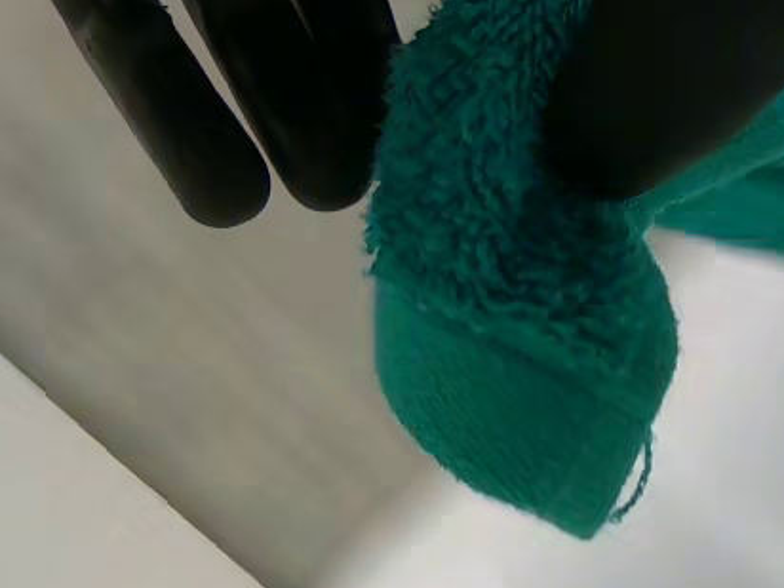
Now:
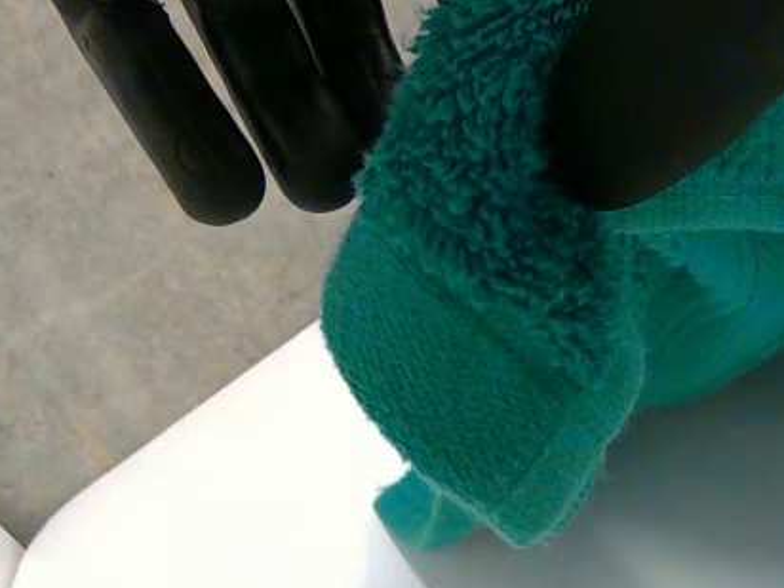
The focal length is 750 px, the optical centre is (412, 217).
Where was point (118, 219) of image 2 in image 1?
[353, 270]
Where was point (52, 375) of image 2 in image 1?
[308, 440]
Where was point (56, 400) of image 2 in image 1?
[315, 465]
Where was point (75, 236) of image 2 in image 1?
[313, 295]
